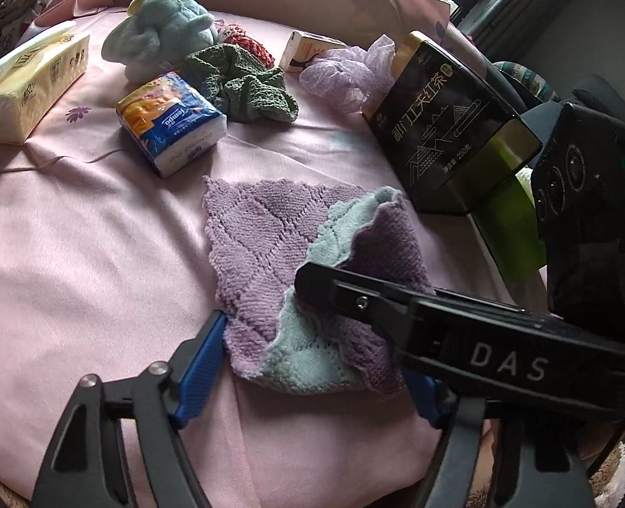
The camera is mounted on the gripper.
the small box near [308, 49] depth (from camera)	24.0 centimeters
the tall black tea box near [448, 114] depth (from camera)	16.9 centimeters
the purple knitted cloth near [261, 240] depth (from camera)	13.6 centimeters
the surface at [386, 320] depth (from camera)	7.4 centimeters
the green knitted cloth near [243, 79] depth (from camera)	17.1 centimeters
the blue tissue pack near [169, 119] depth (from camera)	12.6 centimeters
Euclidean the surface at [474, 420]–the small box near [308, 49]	33.9 centimeters
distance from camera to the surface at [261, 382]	9.9 centimeters
